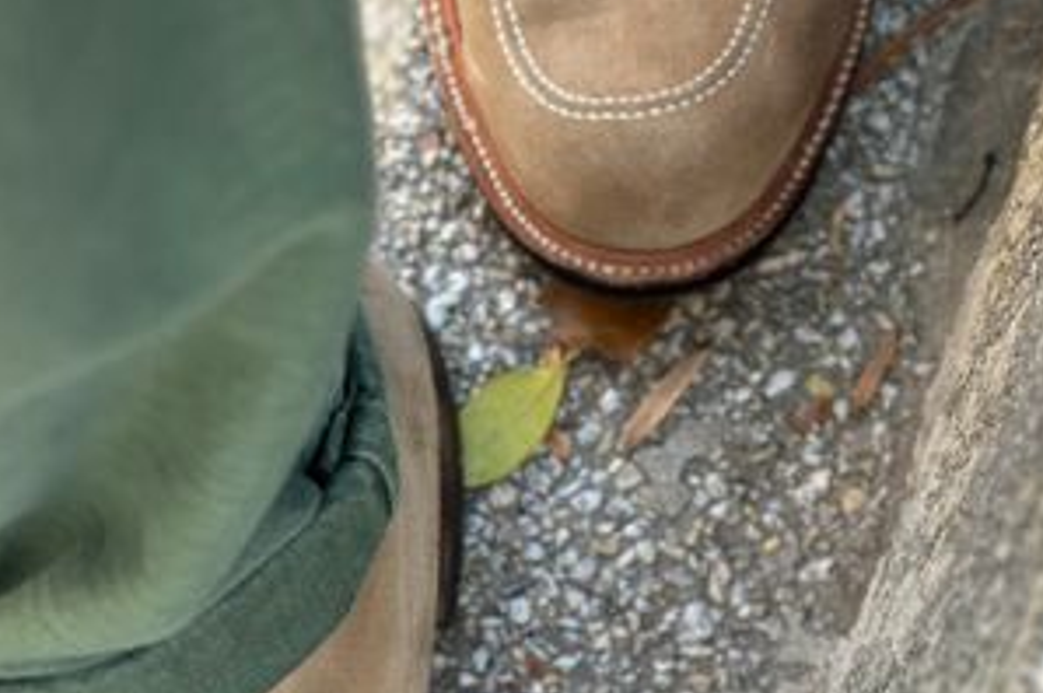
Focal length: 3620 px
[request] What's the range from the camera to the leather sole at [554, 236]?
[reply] About 91.0 centimetres
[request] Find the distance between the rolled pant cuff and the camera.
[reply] About 73.5 centimetres
